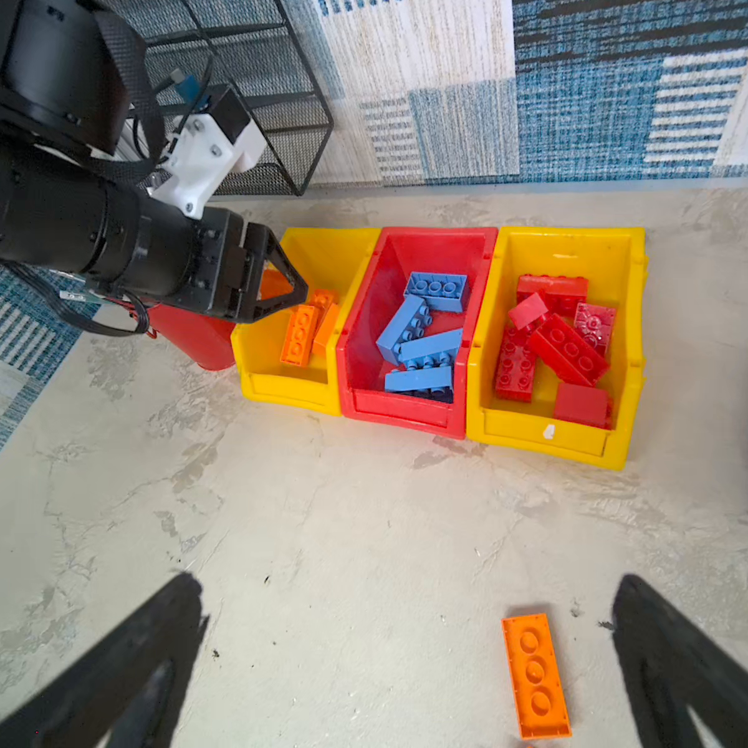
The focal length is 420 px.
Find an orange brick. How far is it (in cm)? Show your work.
Position in the image: (540, 705)
Endpoints: (511, 682), (559, 674)
Apparent span = sqrt((559 - 511)^2 + (682 - 674)^2) = 49 px
Actual span ≈ 3.2 cm
Depth = focal length * actual span / apparent span = 420 * 3.2 / 49 = 27.4 cm
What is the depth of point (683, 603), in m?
0.29
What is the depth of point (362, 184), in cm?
63.3
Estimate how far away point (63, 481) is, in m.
0.50
